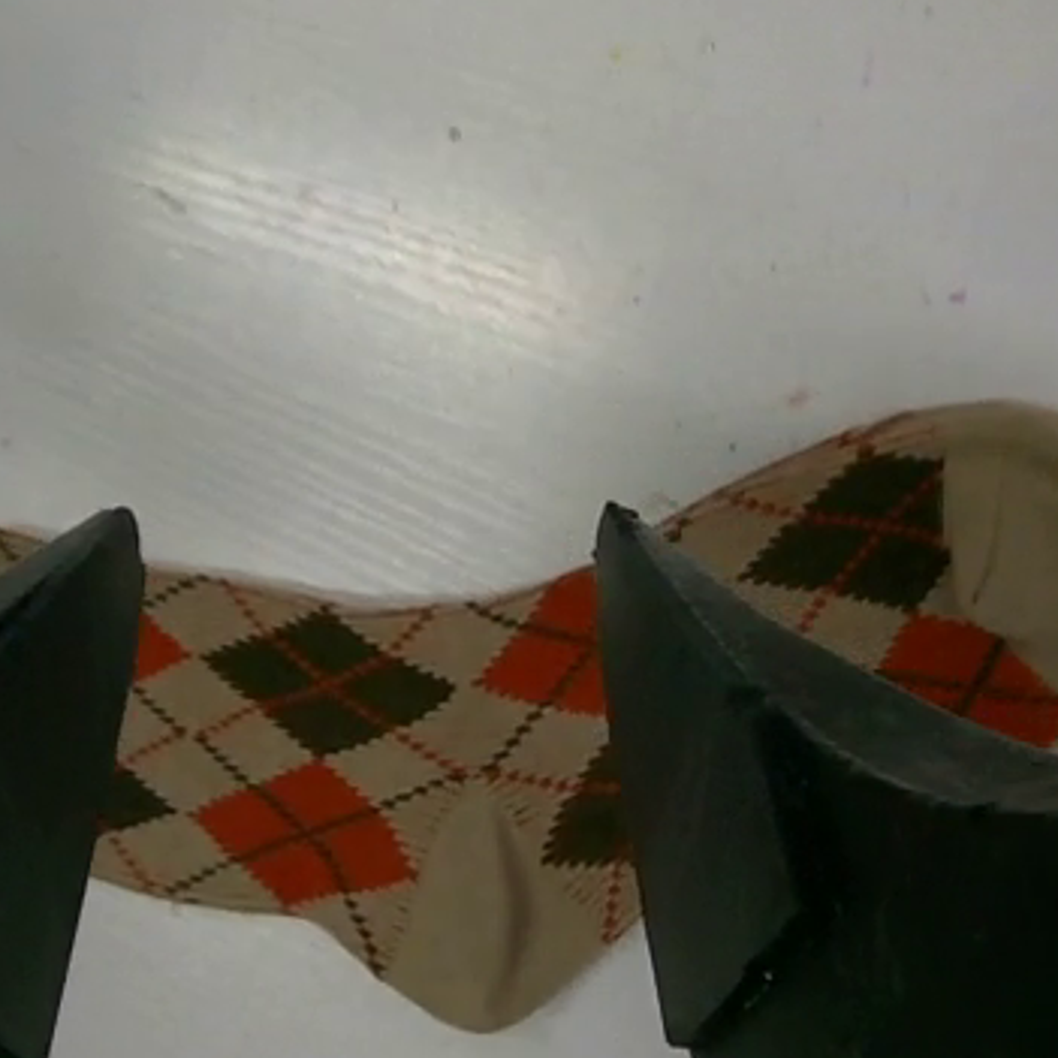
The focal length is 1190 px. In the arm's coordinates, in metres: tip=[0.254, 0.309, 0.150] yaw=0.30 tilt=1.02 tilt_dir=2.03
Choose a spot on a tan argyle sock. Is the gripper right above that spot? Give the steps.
Tan argyle sock: at (390, 779)
Going straight down, the gripper lands at: (535, 547)
Gap right in the image ≈ -0.033 m
Gap up in the image ≈ -0.054 m
Image right, in the arm's axes = (cos(yaw), sin(yaw)) = (cos(0.30), sin(0.30)) = (0.955, 0.296)
Image up, in the arm's axes = (-sin(yaw), cos(yaw)) = (-0.296, 0.955)
Move = gap right × image right + gap up × image up = -0.033 × (0.955, 0.296) + (-0.054) × (-0.296, 0.955) = (-0.016, -0.061) m
Goal = tip + move = (0.254, 0.309) + (-0.016, -0.061) = (0.238, 0.248) m
Distance to move = √((-0.016)² + (-0.061)²) = 0.063 m
Lined up (within 0.02 m)? 0.063 ≥ 0.02, so no
